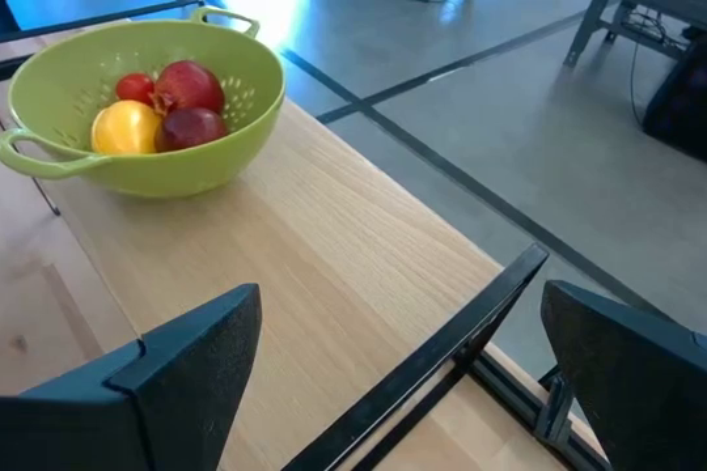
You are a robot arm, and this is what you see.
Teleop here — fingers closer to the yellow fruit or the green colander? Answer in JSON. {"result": "yellow fruit"}
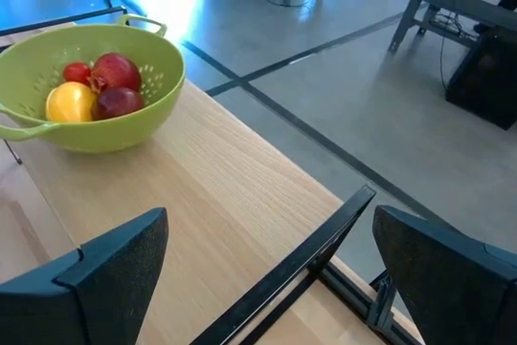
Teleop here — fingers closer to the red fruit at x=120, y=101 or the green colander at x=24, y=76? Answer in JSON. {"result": "red fruit"}
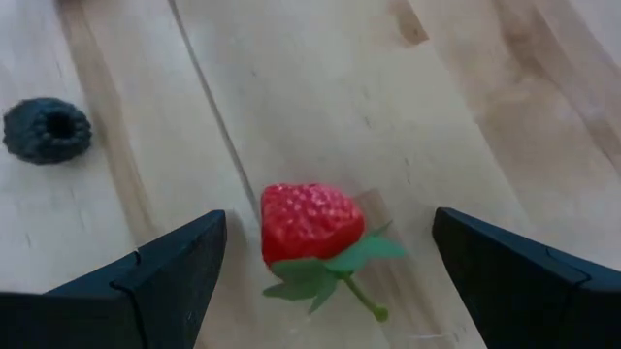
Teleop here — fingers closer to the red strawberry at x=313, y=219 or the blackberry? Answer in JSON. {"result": "red strawberry"}
